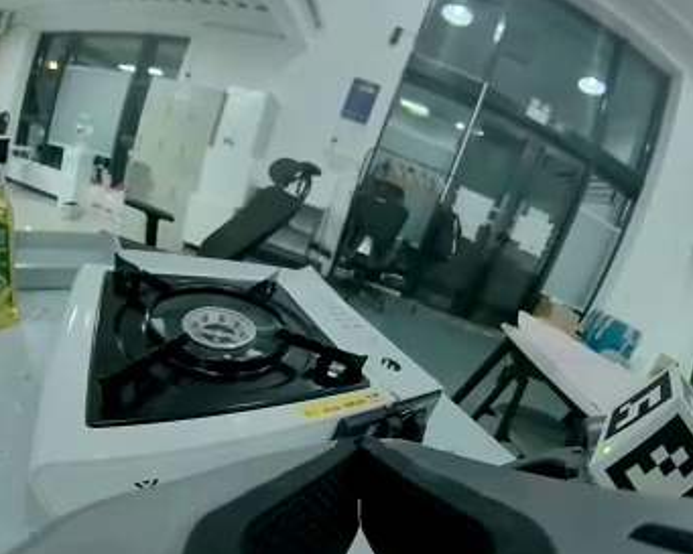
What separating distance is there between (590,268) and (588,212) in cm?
77.5

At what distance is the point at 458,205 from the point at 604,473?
11.753 feet

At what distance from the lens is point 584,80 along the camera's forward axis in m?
2.97

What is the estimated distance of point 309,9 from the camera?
8.063 feet

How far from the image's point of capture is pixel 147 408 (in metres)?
0.16

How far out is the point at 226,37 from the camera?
2843 millimetres

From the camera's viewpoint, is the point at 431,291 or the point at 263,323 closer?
the point at 263,323

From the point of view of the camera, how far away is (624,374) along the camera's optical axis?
1.08m

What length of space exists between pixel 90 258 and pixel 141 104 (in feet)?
14.18

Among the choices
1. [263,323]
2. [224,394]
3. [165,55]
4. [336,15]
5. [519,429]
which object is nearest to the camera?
[224,394]

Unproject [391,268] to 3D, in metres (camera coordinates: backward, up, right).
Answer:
(-3.031, 0.082, 0.445)

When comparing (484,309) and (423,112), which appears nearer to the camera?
(423,112)

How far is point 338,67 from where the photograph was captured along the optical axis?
290.0 cm

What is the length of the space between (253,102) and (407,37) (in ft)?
5.82

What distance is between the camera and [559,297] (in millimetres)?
3638

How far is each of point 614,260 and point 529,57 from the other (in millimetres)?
2826

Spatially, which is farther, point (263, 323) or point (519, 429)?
point (519, 429)

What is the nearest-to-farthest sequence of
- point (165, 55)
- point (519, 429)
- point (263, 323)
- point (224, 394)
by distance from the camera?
point (224, 394)
point (263, 323)
point (519, 429)
point (165, 55)

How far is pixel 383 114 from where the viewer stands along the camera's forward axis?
9.871 ft

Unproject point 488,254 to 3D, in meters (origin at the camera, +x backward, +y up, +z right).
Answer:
(-3.518, 0.279, 1.715)

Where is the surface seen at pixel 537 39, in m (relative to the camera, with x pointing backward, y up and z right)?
(-2.890, 2.953, 2.323)

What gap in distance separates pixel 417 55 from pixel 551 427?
3639mm

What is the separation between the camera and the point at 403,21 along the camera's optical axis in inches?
108.51
